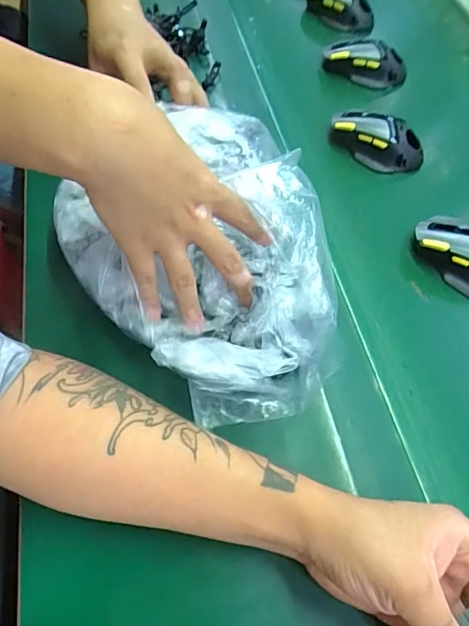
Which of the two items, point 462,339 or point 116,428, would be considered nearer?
point 116,428

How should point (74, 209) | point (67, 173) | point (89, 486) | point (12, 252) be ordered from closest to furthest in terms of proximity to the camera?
1. point (67, 173)
2. point (89, 486)
3. point (74, 209)
4. point (12, 252)

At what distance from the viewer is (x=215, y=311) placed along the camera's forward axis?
0.38m

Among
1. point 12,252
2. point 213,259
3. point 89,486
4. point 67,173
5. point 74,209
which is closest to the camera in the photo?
point 67,173

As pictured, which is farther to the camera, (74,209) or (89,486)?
(74,209)

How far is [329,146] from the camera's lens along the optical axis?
1.776ft

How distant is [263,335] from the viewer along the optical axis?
1.130ft

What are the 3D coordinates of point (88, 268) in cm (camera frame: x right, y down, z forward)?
(-12.8, -3.9, 39.1)

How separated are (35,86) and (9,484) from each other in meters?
0.26

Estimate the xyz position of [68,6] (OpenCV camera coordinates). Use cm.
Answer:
(-26.4, -48.8, 71.2)

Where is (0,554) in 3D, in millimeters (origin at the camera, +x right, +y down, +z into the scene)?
(-192, 197, 365)

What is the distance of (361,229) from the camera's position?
0.48 m

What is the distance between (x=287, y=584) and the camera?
1.001 feet

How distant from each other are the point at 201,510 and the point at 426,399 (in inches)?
8.64

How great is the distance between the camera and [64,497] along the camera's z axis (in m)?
0.31

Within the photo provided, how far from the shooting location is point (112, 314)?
0.39m

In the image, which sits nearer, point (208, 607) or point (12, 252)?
point (208, 607)

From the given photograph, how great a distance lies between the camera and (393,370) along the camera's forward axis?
40.3 cm

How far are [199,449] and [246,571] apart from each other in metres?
0.09

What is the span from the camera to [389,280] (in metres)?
0.45

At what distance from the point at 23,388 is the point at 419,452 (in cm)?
30.8

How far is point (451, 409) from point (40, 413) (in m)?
0.33

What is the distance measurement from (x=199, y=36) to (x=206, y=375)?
1.584 feet
